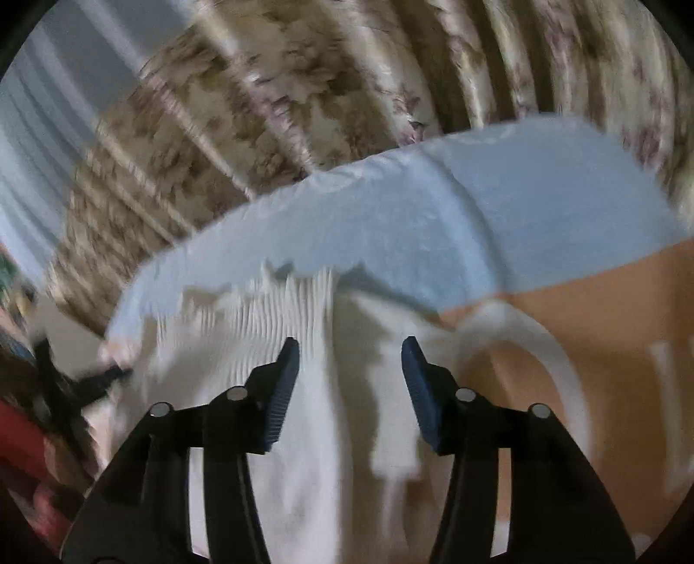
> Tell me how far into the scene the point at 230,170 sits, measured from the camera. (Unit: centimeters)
about 56.2 cm
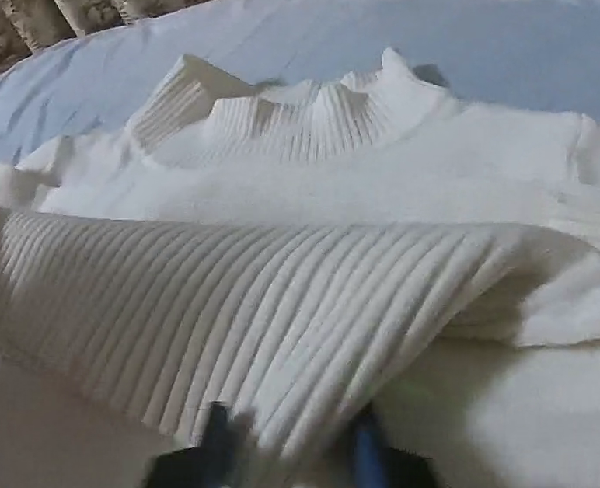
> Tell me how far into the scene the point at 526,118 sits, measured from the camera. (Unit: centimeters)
about 18.5 cm
